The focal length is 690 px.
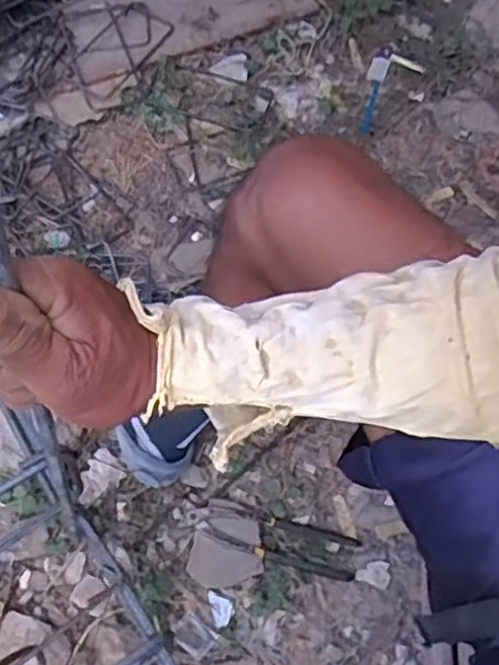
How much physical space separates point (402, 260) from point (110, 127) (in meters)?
0.716

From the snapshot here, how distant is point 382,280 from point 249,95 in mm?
811

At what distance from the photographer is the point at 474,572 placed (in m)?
0.474

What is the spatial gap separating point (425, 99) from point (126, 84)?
464mm

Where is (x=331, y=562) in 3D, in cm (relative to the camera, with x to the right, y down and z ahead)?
(9.1, 26.6, 80.4)

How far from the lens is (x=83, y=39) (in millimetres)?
1097

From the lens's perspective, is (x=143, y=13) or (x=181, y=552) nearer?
(x=181, y=552)

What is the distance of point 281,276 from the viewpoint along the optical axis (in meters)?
0.505

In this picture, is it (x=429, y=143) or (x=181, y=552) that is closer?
(x=181, y=552)

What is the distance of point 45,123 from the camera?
40.54 inches

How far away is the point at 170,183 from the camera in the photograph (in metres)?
1.012

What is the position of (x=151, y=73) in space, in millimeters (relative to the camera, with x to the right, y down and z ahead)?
(-158, -408, 1086)

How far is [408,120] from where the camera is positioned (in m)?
1.093

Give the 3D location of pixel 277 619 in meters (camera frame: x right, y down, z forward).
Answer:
(0.028, 0.321, 0.776)

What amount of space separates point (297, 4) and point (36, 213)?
1.822 ft

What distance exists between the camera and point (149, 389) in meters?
0.321

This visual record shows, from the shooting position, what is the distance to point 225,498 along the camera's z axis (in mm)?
817

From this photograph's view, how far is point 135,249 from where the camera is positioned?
3.129 ft

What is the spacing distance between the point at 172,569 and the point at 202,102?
0.690 meters
